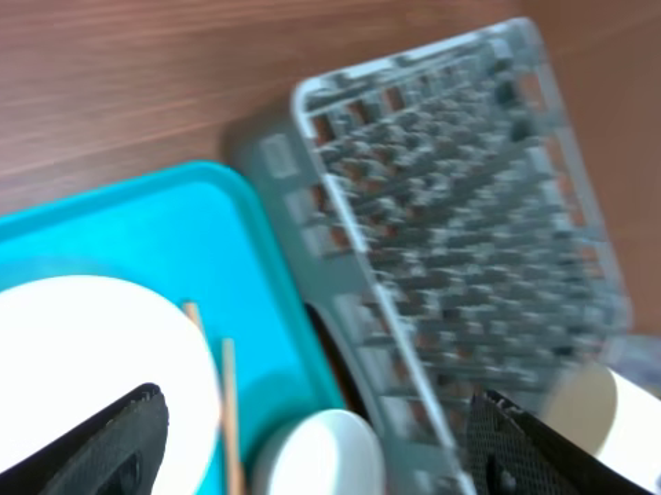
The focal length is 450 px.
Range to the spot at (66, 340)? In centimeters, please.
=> 29.1 cm
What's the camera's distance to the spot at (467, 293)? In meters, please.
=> 0.572 m
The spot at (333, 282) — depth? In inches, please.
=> 14.9 in
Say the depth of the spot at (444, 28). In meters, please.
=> 0.676 m
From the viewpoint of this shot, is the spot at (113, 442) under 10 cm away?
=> Yes
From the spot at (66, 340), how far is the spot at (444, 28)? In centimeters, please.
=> 65.0 cm
